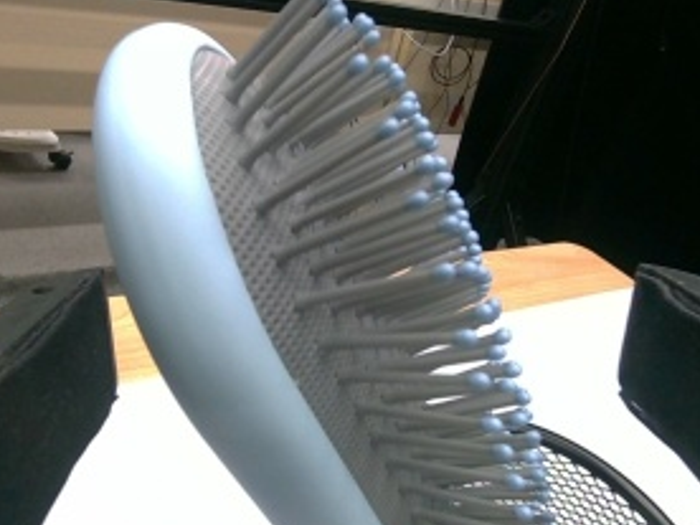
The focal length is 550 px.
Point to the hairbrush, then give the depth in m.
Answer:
(280, 320), 0.055 m

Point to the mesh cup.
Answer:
[594, 511]

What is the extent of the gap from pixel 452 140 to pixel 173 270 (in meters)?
1.82

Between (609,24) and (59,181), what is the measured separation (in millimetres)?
1519

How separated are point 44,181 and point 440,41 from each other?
1.22 m

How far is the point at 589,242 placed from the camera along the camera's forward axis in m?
1.50

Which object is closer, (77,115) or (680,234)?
(77,115)

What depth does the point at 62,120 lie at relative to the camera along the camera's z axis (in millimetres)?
1174

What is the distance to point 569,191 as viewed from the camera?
4.814 feet

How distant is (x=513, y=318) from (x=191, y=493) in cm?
25.9

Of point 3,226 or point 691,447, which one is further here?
point 3,226

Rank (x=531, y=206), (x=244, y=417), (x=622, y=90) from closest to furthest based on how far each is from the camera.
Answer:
(x=244, y=417) → (x=622, y=90) → (x=531, y=206)

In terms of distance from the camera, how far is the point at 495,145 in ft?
4.54

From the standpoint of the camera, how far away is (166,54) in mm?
62

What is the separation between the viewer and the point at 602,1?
3.951 feet

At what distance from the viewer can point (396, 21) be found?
105.0cm

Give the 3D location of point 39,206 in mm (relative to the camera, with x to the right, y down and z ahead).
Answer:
(-863, -155, 1463)

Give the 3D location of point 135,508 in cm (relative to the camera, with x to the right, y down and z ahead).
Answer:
(-8.8, 10.1, 22.0)

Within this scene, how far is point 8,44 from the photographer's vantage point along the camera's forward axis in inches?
40.54
